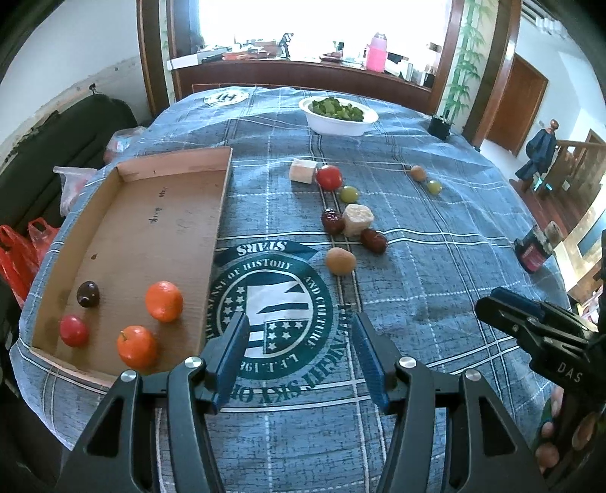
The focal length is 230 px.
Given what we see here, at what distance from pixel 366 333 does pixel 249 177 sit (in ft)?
0.86

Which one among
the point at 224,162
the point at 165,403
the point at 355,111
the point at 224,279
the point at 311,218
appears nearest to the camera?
the point at 165,403

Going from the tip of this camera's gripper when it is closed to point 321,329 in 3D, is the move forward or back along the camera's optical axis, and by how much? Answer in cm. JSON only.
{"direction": "forward", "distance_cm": 5.4}

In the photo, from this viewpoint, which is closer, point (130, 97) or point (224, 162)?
point (224, 162)

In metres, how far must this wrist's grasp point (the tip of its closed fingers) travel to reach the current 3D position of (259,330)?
0.06

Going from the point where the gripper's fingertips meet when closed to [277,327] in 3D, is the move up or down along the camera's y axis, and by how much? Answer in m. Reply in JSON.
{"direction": "down", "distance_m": 0.022}

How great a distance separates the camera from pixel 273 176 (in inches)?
11.83

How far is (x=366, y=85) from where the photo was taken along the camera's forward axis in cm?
66.1

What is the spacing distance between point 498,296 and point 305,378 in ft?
0.56

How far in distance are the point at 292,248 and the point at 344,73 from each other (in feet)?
2.58

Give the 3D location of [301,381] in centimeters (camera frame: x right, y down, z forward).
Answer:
(0.1, 9.3, 15.7)

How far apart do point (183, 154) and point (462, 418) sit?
37.3cm

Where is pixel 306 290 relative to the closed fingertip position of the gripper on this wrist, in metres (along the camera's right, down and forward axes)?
(0.006, -0.005, 0.074)

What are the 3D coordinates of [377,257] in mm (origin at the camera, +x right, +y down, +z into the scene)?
(79, 1, 231)

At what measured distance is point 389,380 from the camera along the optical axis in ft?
0.23

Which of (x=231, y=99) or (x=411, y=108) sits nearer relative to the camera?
(x=231, y=99)

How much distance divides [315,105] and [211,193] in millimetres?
274

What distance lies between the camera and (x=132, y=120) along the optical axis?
848mm

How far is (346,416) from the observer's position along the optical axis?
0.460 feet

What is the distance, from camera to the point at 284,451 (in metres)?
0.12

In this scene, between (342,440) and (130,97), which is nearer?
(342,440)

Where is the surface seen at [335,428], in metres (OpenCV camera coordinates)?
(0.025, 0.123, 0.134)

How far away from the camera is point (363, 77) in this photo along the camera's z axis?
0.64 meters

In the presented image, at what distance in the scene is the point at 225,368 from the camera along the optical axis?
0.251 feet

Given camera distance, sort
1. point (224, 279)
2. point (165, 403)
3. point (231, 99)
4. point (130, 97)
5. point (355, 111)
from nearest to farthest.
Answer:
point (165, 403) → point (224, 279) → point (355, 111) → point (231, 99) → point (130, 97)

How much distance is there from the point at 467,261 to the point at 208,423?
0.32 meters

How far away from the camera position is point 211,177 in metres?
0.29
